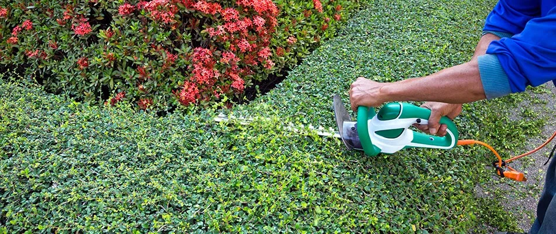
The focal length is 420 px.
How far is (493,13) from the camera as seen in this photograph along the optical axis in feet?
6.91

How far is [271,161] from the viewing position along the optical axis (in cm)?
223

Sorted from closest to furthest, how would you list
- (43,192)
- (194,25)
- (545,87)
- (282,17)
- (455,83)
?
(455,83)
(43,192)
(194,25)
(282,17)
(545,87)

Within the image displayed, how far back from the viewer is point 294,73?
329cm

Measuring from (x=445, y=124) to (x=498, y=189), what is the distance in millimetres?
1213

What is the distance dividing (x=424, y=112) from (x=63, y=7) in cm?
257

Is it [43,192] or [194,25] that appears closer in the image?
[43,192]

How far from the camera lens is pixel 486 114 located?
3.37 m

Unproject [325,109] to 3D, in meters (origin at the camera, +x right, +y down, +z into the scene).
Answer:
(0.31, -0.05, 2.76)

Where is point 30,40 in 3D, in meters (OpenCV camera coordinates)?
(-1.83, -0.56, 3.10)

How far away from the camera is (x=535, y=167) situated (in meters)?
3.36

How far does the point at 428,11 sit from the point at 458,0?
2.68 ft

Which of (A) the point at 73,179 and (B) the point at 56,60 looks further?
(B) the point at 56,60

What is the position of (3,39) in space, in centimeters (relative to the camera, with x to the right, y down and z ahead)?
(-210, -59, 321)

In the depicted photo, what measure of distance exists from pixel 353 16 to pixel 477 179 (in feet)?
7.34

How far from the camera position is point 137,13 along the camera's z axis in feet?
9.61

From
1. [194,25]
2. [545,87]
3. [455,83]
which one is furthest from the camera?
[545,87]

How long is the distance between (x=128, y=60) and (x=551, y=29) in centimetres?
250

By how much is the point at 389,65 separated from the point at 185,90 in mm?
1631

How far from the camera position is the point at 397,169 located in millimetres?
2346

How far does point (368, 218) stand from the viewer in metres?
1.99

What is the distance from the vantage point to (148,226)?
1.80m

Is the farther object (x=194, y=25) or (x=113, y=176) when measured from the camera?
(x=194, y=25)
